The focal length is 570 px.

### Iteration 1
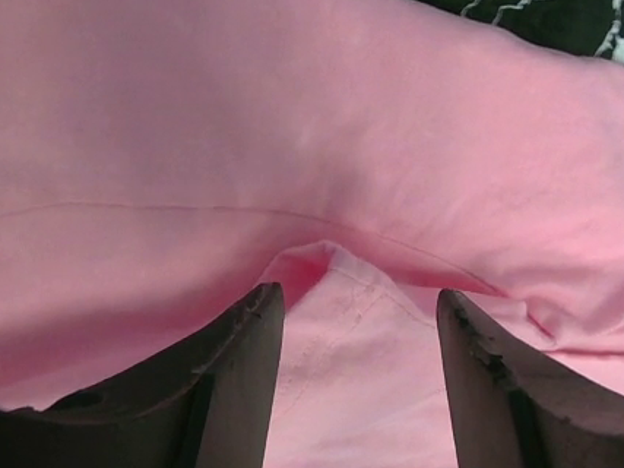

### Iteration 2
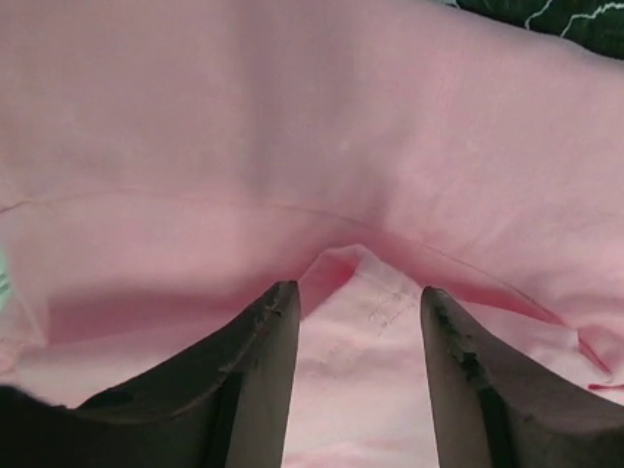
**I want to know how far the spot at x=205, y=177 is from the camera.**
17.2 centimetres.

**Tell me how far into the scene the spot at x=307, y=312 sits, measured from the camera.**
16.9 centimetres.

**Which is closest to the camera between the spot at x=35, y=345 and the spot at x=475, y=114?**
The spot at x=475, y=114.

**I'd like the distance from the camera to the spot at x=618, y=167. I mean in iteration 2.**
17.3 centimetres.

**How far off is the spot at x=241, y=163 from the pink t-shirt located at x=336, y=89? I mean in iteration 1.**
3.4 centimetres.

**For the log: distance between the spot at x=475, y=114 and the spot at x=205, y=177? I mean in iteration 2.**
8.2 centimetres.

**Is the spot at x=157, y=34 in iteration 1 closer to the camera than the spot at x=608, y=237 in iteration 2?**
Yes.

